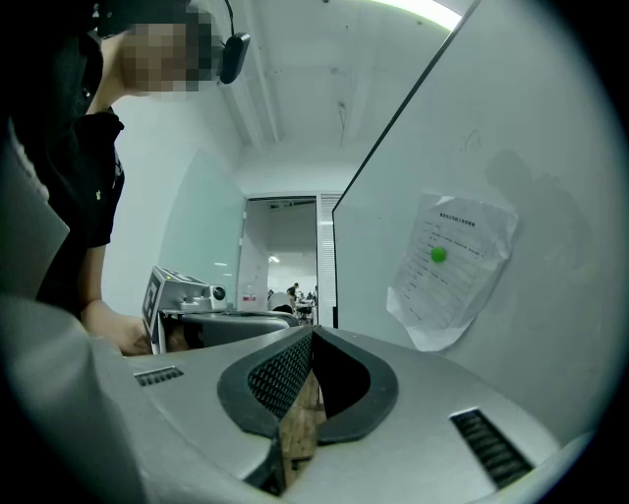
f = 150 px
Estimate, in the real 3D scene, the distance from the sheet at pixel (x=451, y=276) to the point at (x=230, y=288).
166.2 centimetres.

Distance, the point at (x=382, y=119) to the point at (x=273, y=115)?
162.5 centimetres.

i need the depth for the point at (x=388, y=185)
38.7 centimetres.

